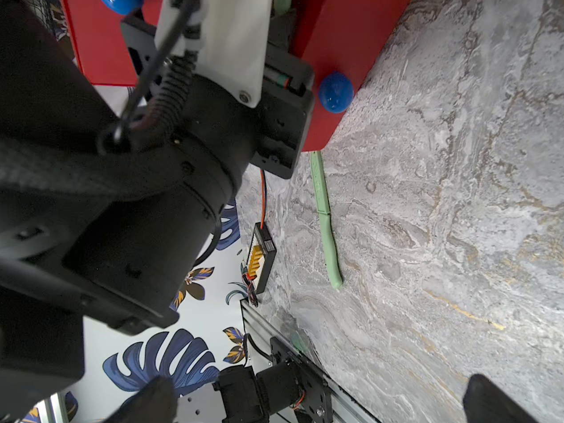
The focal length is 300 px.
- sideways offset of the blue round knob near (336,86) from fingertips: 10 millimeters to the right
- approach-axis distance from the gripper tips to the blue round knob near (336,86): 206 millimeters
